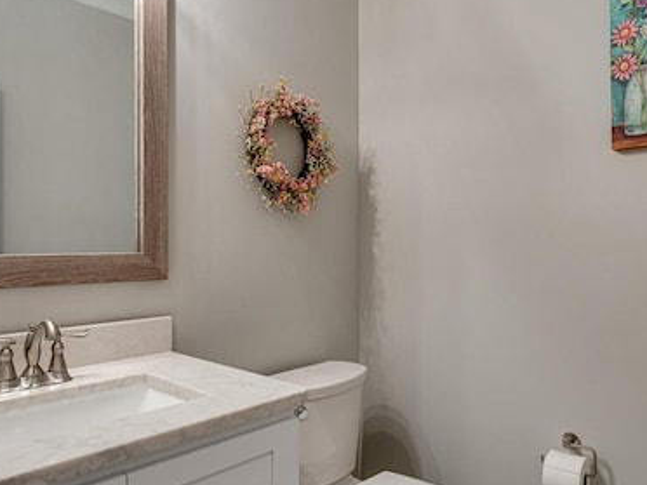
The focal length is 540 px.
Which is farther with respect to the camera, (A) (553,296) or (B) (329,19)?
(B) (329,19)

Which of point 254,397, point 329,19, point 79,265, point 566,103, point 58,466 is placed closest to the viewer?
point 58,466

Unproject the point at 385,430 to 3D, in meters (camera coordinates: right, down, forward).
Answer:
(0.24, 0.74, 2.12)

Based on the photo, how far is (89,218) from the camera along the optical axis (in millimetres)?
1407

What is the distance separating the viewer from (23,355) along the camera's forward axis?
1232mm

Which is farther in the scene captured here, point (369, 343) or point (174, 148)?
point (369, 343)

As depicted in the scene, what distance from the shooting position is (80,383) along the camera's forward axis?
1.19 metres

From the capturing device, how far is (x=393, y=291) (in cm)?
210

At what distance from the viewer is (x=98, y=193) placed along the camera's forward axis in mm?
1428

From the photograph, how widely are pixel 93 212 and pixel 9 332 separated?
0.36m

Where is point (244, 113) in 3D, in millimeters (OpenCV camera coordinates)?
(-262, -423, 1769)

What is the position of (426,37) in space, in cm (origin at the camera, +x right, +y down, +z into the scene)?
(38, -75, 199)

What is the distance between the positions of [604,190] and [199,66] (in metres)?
1.26

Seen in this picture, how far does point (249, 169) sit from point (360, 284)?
2.36 feet

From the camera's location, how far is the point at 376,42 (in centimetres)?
215

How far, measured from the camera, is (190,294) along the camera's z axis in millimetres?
1625

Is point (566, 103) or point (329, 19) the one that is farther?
point (329, 19)

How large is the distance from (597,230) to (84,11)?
1.56m

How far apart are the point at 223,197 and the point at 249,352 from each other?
0.52 metres

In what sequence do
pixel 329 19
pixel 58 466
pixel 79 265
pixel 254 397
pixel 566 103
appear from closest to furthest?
pixel 58 466 < pixel 254 397 < pixel 79 265 < pixel 566 103 < pixel 329 19

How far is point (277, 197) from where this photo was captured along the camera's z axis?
1.82 m

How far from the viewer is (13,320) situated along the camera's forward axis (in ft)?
4.11

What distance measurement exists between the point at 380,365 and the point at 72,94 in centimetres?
145
